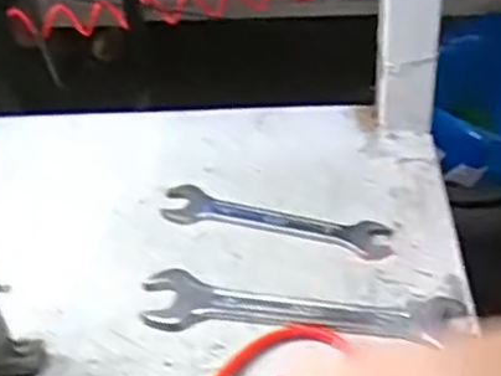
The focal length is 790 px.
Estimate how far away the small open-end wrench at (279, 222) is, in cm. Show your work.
Edges: (161, 209), (392, 252)
Actual size across the line of sight ≈ 16.0 cm
Apparent size = √((392 - 161)² + (252 - 209)²) = 235 px
Depth = focal length · actual size / apparent size = 790 · 16.0 / 235 = 53.8 cm
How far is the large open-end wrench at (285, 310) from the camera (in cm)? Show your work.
Edges: (142, 289), (464, 304)
Actual size across the line of sight ≈ 19.4 cm
Apparent size = √((464 - 142)² + (304 - 289)²) = 322 px
Depth = focal length · actual size / apparent size = 790 · 19.4 / 322 = 47.6 cm
